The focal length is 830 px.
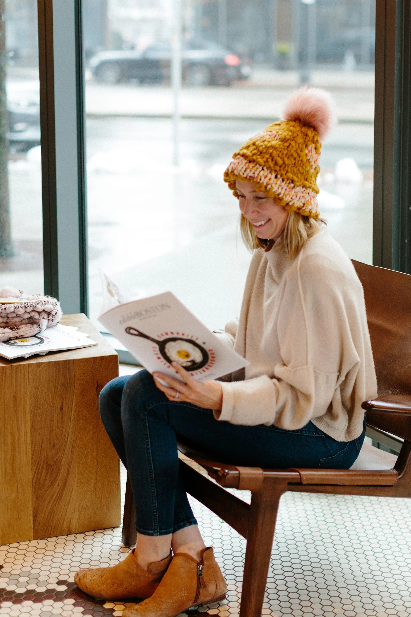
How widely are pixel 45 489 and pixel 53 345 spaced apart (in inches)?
15.0

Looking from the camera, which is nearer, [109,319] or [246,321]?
[109,319]

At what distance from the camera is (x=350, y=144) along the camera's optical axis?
9.12 ft

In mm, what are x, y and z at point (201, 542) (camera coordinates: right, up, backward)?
(-9, -540, -1943)

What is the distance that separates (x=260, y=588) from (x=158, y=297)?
65cm

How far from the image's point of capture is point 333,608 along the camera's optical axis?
195 cm

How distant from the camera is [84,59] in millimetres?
3283

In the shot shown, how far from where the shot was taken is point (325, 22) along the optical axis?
2758 mm

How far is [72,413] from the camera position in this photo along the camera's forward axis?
7.27 ft

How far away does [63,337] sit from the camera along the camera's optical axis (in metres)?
2.35

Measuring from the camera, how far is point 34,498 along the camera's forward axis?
7.33 ft

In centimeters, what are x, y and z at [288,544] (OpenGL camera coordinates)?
(22, -63, -226)

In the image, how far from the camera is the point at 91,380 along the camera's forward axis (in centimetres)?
223

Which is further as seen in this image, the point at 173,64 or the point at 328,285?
the point at 173,64

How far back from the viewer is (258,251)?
6.42 ft

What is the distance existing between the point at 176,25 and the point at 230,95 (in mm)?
359

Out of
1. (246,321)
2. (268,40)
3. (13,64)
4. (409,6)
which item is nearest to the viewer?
(246,321)

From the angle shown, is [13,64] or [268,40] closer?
[268,40]

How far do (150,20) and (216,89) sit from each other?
391 millimetres

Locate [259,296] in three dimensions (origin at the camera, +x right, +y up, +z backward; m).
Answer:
(0.12, 0.03, -1.91)

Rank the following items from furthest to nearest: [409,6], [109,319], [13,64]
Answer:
[13,64] → [409,6] → [109,319]

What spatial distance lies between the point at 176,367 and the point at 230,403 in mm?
130

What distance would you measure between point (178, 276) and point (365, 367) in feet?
6.07
